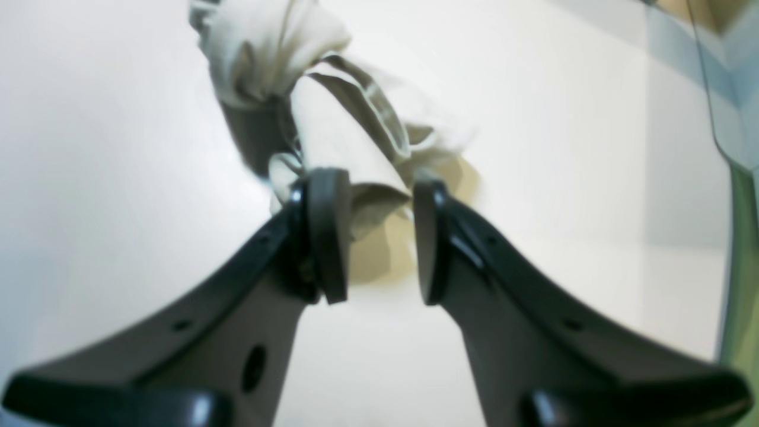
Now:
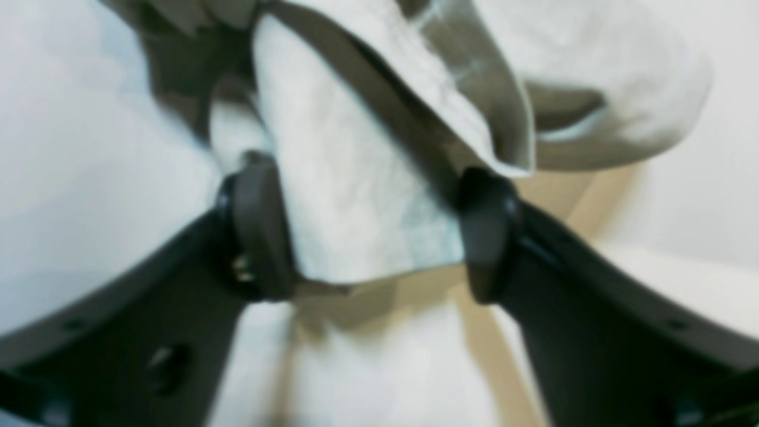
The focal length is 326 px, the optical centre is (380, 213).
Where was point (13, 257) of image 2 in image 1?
[164, 252]
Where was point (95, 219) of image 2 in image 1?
[211, 229]
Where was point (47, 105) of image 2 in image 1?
[185, 174]
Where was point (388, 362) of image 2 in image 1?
[375, 293]
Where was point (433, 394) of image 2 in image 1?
[402, 309]
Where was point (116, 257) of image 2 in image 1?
[223, 248]
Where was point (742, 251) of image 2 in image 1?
[552, 223]
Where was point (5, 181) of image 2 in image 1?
[161, 213]
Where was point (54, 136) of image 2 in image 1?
[189, 189]
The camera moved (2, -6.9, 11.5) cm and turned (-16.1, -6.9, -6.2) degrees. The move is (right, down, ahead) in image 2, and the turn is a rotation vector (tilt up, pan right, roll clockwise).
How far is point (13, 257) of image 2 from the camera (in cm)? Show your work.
In image 1: (164, 252)
Lens distortion: too large to triangulate
Depth: about 12.1 cm
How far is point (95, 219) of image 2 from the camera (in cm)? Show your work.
In image 1: (211, 229)
Lens distortion: small
Without the rotation = (211, 229) rotated by (16.1, 6.9, 6.2) degrees = (258, 122)
Disparity in x = 258 - 95 = 163 px
Pixels from centre = 258 - 380 = -122 px
Depth = (focal length * move right - pixels from centre * move ahead) / disparity = (326 * 2 - (-122) * 11.5) / 163 = (652 - (-1403)) / 163 = 2055 / 163 = 12.6 cm
